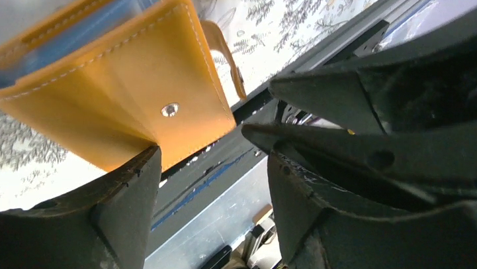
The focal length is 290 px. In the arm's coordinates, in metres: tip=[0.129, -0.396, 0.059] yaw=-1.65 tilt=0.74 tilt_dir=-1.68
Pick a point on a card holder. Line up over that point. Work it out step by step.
Card holder: at (130, 95)
Where the gripper would land: (201, 142)
Offset right in the image ≈ -0.026 m
Offset up in the image ≈ 0.050 m
Image right, in the arm's axes = (cos(yaw), sin(yaw)) = (cos(-1.65), sin(-1.65)) = (-0.079, -0.997)
Image up, in the arm's axes = (-sin(yaw), cos(yaw)) = (0.997, -0.079)
Move = offset right × image right + offset up × image up = -0.026 × (-0.079, -0.997) + 0.050 × (0.997, -0.079) = (0.052, 0.022) m
Goal = tip + move = (0.129, -0.396) + (0.052, 0.022) = (0.181, -0.374) m
Length of the move = √(0.052² + 0.022²) = 0.056 m
Lined up to begin with (within 0.02 m)? 0.056 ≥ 0.02, so no
